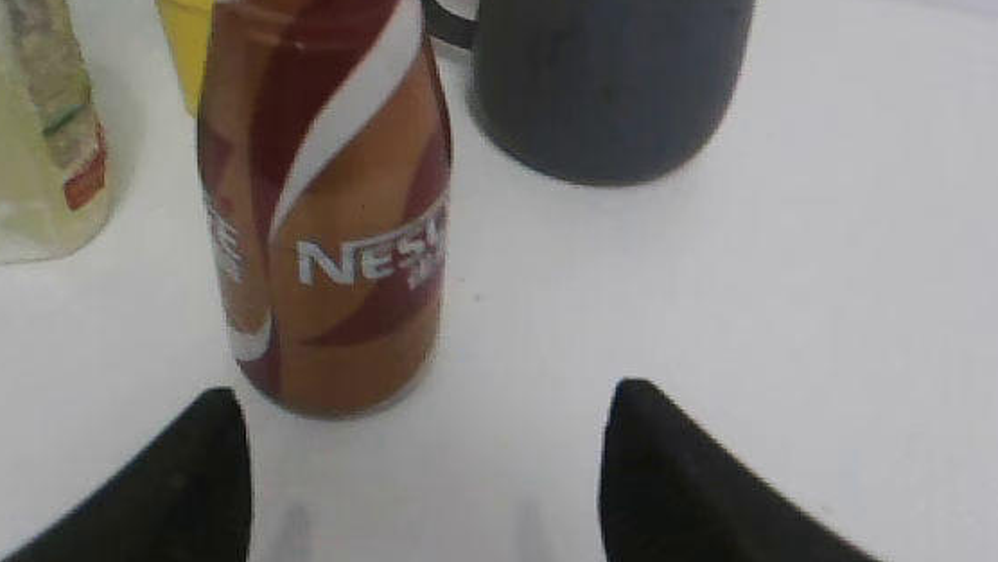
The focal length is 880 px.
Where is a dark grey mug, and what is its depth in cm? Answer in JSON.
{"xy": [616, 27], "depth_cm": 25.2}
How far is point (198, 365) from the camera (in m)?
0.233
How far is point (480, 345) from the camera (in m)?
0.244
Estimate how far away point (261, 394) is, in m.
0.228
